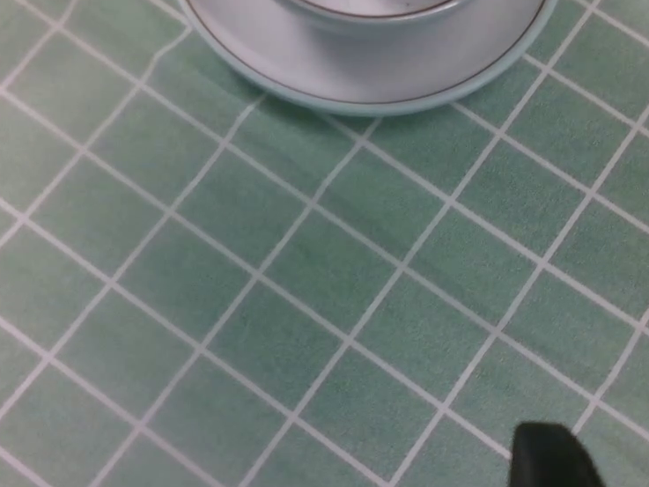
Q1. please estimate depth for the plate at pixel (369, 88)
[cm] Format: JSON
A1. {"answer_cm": 35.7}

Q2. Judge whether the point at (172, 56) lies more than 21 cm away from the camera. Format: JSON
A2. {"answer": true}

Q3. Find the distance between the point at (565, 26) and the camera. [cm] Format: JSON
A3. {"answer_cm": 38.0}

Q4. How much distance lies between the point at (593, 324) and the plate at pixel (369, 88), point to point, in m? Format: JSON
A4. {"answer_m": 0.142}

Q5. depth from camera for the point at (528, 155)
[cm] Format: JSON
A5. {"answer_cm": 36.2}

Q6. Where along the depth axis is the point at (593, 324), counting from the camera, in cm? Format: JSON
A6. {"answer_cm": 34.0}

